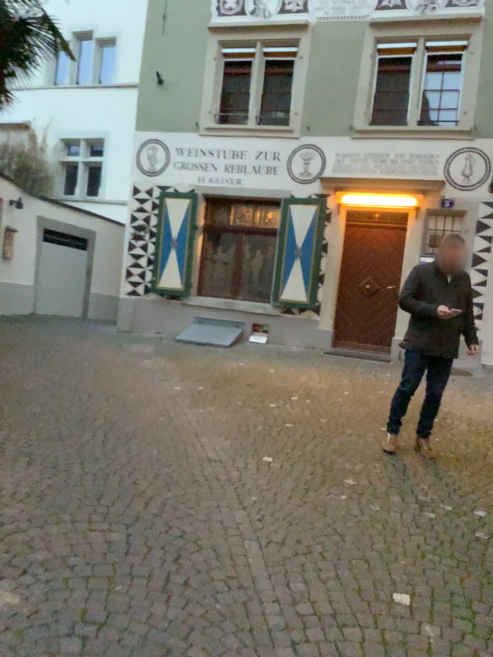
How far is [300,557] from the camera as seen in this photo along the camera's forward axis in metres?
2.64

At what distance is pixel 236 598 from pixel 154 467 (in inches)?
56.0

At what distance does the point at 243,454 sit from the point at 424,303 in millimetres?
1794

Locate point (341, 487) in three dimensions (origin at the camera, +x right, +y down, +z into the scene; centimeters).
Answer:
(62, 107, 354)

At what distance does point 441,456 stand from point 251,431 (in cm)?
153

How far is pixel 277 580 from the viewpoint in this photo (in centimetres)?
243

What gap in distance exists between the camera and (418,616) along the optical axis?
2.25 m

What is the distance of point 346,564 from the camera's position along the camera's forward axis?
261 cm

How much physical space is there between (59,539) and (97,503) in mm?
433

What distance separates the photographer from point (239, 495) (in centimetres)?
331

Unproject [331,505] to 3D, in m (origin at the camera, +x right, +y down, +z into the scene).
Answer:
(0.51, 1.09, 3.26)

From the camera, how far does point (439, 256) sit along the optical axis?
4273 mm

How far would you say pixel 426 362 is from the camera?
424 centimetres

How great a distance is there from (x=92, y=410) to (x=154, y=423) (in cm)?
53

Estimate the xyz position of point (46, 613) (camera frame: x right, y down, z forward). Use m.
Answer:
(-0.71, 1.04, 1.96)

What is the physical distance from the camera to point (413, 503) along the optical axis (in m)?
3.40

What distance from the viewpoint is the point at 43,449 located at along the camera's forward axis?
353cm
